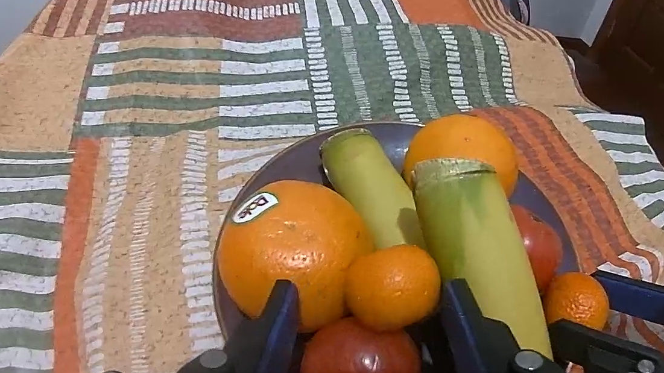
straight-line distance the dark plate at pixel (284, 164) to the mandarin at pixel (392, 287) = 0.118 m.
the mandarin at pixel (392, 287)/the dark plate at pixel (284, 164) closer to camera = The mandarin.
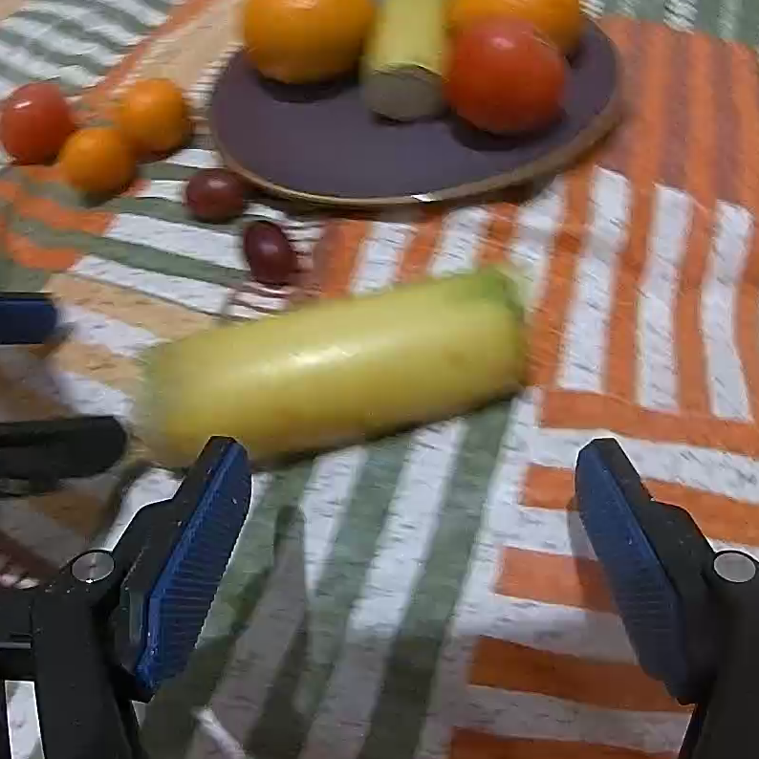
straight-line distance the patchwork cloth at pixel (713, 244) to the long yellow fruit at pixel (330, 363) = 0.140 m.
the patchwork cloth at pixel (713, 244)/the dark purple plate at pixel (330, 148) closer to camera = The patchwork cloth.
